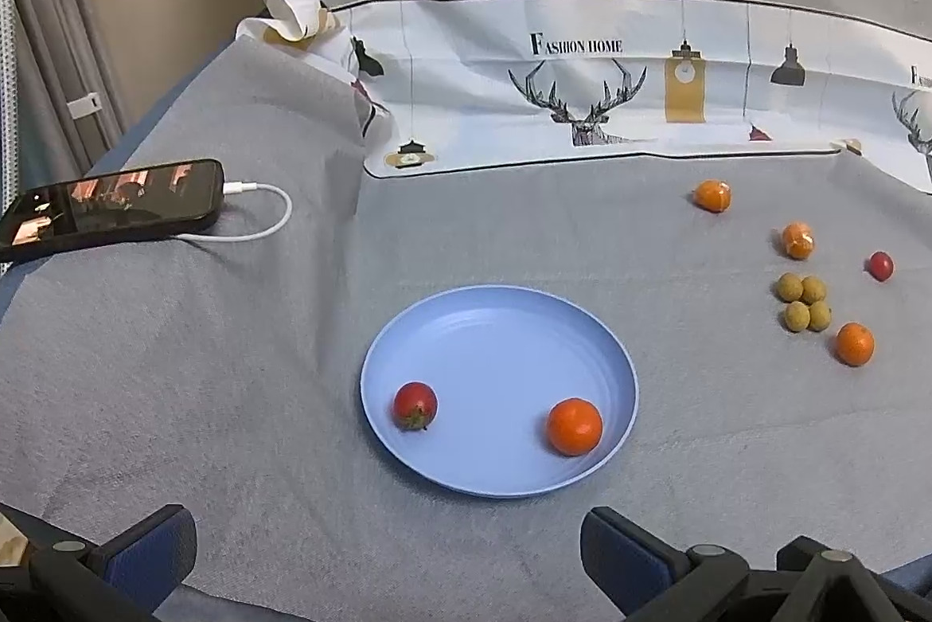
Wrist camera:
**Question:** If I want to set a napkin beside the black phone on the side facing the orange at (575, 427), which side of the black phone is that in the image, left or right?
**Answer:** right

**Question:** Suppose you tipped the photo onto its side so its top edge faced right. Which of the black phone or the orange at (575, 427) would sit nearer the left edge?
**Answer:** the orange

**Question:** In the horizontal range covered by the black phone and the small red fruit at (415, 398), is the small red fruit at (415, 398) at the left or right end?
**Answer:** right

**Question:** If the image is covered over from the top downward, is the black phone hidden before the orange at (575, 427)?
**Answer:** yes

